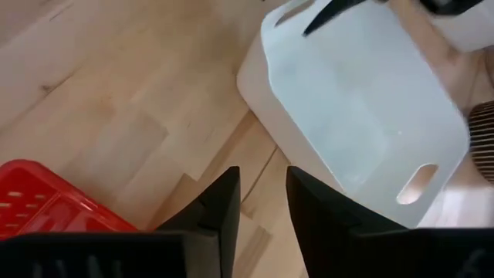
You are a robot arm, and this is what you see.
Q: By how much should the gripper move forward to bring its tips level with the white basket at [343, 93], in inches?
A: 8 inches
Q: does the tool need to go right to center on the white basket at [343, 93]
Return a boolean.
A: True
